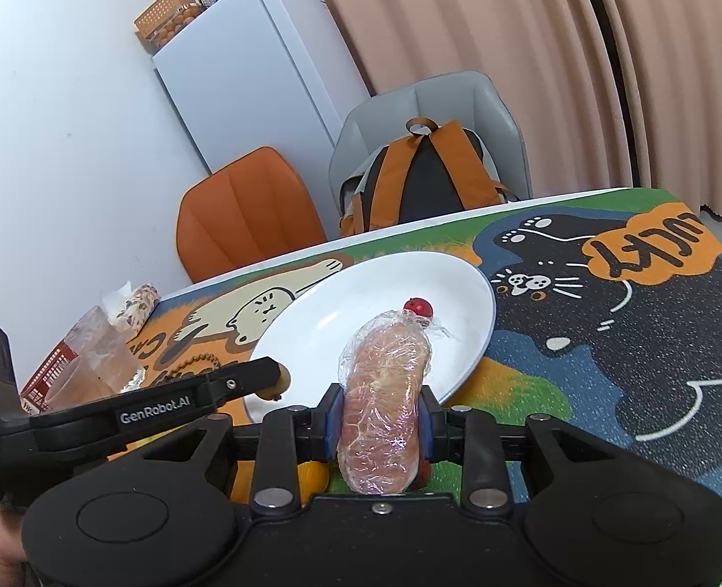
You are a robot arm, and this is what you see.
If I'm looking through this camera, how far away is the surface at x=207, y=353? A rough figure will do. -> about 43 cm
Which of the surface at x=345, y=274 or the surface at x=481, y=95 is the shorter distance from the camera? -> the surface at x=345, y=274
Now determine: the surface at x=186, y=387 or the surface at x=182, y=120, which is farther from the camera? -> the surface at x=182, y=120
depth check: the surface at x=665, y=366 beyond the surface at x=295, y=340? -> no
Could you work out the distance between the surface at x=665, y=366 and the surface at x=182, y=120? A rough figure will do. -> about 148 cm
